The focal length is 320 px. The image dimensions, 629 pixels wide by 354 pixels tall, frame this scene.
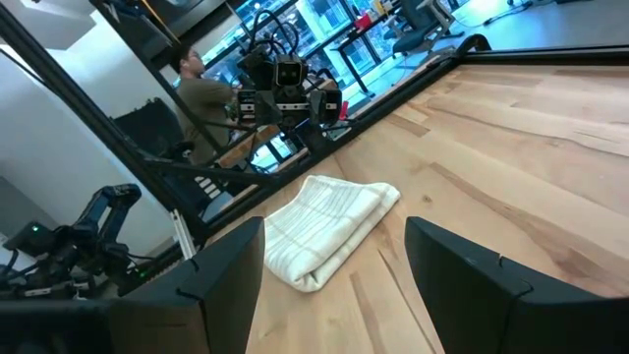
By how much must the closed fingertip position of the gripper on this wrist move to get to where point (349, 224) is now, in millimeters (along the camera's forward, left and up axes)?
(283, -33, -41)

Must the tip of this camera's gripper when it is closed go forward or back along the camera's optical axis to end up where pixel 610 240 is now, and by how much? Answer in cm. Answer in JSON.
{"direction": "forward", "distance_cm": 12.1}

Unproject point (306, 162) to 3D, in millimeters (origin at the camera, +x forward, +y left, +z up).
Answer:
(759, 18, 31)

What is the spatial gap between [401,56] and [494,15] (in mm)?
1059

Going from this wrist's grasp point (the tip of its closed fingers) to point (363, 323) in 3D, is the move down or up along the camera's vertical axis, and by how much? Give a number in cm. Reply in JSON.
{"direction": "down", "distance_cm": 12.2}

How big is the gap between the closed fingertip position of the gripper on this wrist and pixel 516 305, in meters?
0.058

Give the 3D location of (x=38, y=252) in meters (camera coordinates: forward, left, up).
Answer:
(0.643, 0.558, -0.155)

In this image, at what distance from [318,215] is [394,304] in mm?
200

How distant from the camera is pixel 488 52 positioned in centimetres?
62.9

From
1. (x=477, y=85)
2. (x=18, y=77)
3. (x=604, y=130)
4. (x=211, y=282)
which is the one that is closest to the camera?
(x=211, y=282)

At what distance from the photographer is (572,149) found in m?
0.319

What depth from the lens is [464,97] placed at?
0.566m

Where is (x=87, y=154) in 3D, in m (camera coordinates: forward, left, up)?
(3.438, 2.450, 0.227)

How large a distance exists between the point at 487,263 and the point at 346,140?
0.686 meters

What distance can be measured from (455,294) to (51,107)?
4302 mm

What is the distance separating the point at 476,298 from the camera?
7.0 centimetres

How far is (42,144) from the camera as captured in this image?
3352 mm

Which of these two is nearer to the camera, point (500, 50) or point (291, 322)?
point (291, 322)

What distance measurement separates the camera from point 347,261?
1.294ft

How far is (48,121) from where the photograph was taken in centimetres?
331.5

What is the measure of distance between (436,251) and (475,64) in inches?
27.74

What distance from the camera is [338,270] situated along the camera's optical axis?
389 mm

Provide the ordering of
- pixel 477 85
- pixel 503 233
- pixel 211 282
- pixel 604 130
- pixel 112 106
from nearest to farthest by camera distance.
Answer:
pixel 211 282 → pixel 503 233 → pixel 604 130 → pixel 477 85 → pixel 112 106

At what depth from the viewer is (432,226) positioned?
97 mm

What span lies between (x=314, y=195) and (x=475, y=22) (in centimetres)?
390.3

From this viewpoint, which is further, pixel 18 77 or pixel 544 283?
pixel 18 77

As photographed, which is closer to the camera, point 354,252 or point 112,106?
point 354,252
